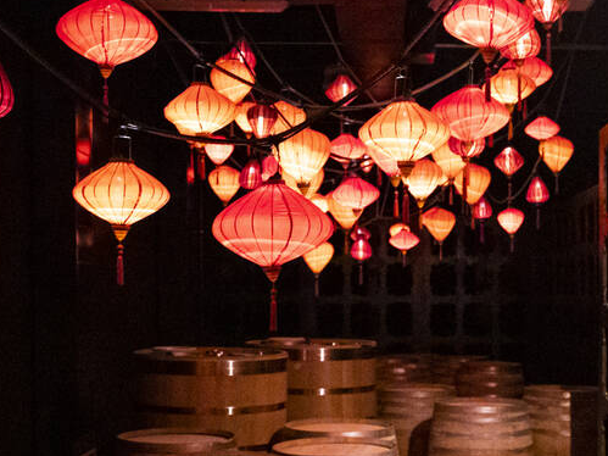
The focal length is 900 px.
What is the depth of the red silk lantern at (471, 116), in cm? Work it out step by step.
Edges: (451, 136), (497, 101)
Real span ≈ 29.7 cm
Span in pixels = √((497 − 451)² + (136 − 101)²) = 58 px
Distance from the camera = focal length × real span / span in pixels = 900 × 29.7 / 58 = 460.9 cm
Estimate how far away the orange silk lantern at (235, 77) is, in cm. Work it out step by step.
Edges: (215, 61), (249, 94)
Real span ≈ 28.3 cm
Span in pixels = √((249 − 215)² + (94 − 61)²) = 47 px
Distance from the camera = focal length × real span / span in pixels = 900 × 28.3 / 47 = 541.9 cm
